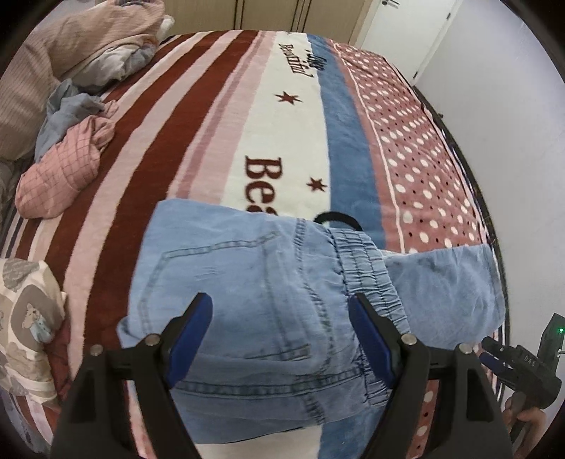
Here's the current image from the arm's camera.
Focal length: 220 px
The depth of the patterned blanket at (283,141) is 0.31 m.
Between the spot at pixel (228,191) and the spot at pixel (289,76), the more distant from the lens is the spot at pixel (289,76).
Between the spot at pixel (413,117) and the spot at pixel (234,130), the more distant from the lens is the spot at pixel (413,117).
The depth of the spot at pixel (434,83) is 1.42 m.
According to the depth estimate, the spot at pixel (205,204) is 0.22 m from the camera.
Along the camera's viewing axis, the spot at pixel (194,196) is 0.26 m out.
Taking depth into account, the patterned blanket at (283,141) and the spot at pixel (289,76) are 0.26 m apart.
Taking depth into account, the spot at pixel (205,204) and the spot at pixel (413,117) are 0.57 m apart.
